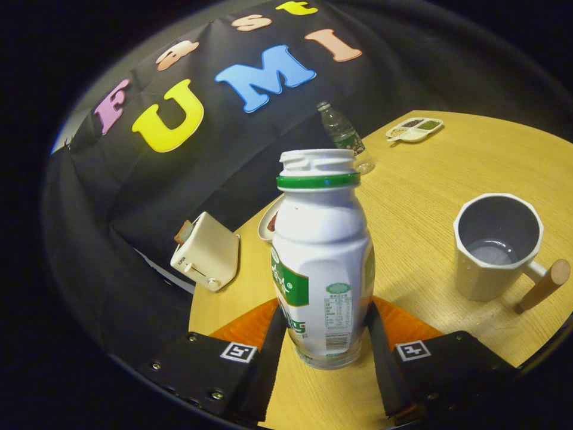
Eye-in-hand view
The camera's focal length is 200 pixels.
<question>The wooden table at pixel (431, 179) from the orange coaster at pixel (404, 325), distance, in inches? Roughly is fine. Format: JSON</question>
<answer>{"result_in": 13}</answer>
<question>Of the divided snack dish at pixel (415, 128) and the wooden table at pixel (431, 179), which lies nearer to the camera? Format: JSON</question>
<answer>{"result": "wooden table"}</answer>
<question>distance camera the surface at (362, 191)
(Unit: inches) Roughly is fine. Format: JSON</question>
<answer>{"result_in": 16}</answer>
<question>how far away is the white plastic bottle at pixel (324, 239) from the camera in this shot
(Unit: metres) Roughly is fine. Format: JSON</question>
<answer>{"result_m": 0.08}</answer>
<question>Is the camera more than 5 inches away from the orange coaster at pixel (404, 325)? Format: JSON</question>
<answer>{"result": false}</answer>
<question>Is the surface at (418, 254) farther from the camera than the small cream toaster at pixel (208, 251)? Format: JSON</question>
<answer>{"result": false}</answer>
